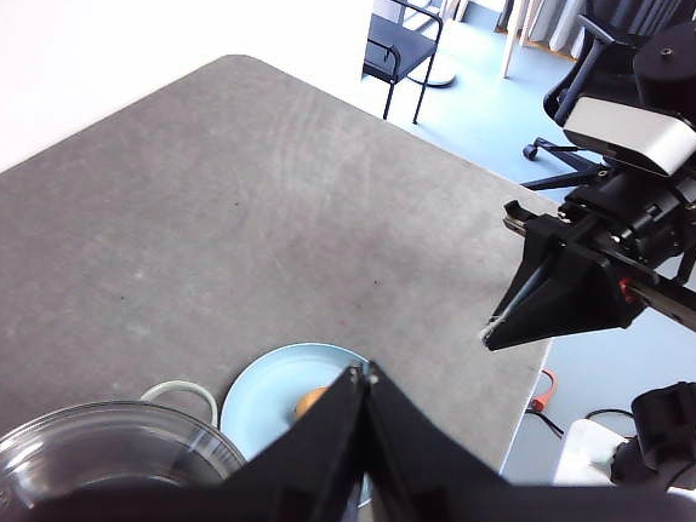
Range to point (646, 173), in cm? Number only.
31.6
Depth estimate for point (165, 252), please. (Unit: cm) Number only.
73.9
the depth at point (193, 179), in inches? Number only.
33.1
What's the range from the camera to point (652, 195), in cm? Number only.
31.0
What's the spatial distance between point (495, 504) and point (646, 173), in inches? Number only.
12.4
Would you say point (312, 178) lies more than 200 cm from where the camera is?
No.
